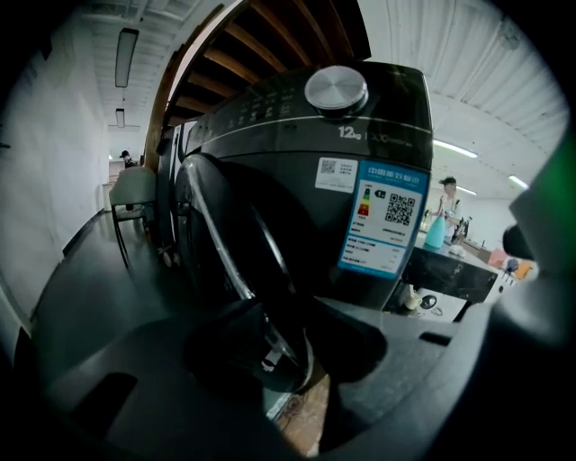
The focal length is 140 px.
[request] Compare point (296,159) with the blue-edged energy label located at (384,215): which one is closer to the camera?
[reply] blue-edged energy label located at (384,215)
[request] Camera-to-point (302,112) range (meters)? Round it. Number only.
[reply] 0.13
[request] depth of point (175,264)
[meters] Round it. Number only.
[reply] 0.86
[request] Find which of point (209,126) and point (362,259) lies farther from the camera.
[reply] point (209,126)
